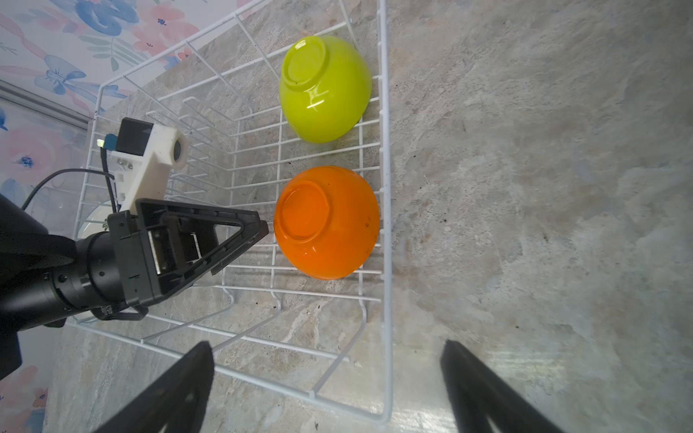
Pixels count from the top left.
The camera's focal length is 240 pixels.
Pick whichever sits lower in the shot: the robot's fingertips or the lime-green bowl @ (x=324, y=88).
The robot's fingertips
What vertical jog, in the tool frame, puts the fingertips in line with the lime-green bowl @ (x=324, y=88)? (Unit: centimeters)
8.6 up
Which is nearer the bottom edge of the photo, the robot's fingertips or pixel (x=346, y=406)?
Pixel (x=346, y=406)
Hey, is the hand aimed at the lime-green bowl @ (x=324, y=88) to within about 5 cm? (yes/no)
No
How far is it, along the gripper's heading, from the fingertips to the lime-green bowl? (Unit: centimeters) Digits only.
21.0
